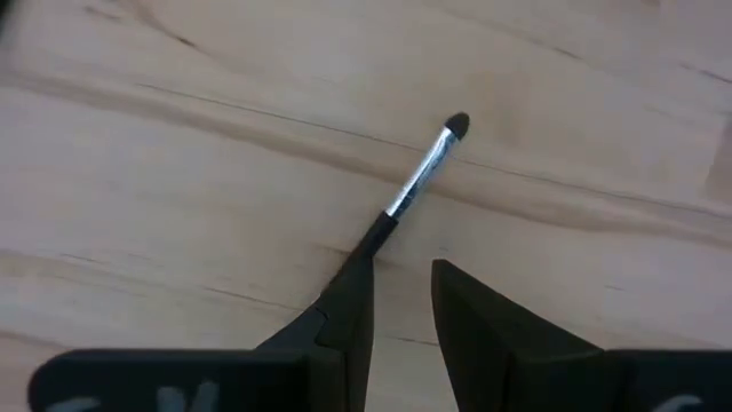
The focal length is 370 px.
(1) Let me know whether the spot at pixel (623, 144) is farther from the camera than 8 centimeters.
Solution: yep
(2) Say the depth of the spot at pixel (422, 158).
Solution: 11.2 centimeters
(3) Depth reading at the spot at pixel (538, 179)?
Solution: 11.3 centimeters
